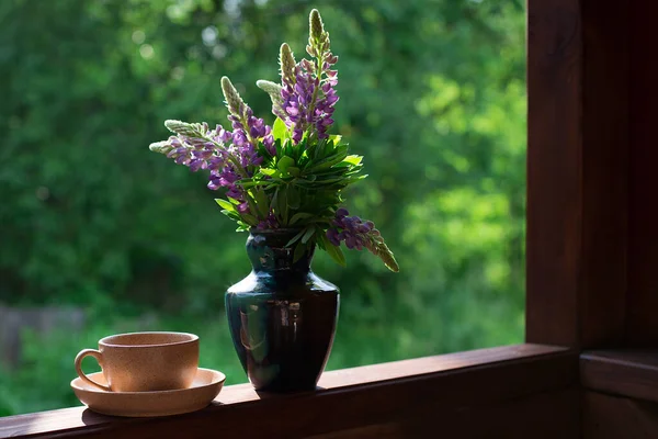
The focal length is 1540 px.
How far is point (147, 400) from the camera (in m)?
1.362
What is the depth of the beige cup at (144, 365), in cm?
137.2
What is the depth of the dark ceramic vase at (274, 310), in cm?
143.5
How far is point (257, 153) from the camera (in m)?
1.436
